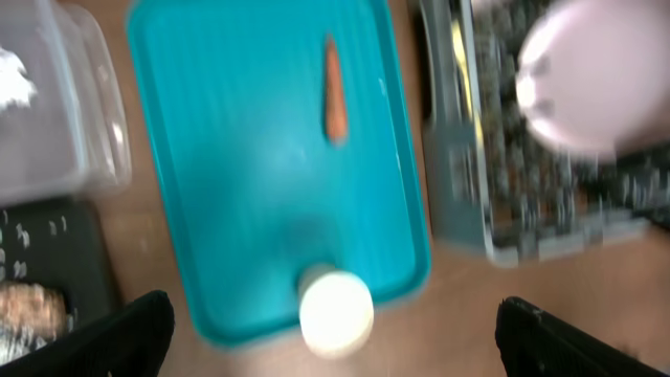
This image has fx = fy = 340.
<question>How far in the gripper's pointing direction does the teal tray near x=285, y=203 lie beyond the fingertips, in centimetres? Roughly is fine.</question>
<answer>29</answer>
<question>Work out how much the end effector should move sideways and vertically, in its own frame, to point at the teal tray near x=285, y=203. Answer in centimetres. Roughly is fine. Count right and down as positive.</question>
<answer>-6, 13</answer>
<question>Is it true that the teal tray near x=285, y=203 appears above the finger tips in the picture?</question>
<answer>yes</answer>
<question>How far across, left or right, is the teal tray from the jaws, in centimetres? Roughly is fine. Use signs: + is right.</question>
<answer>-6</answer>
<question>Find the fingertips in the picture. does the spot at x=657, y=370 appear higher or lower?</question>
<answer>lower</answer>
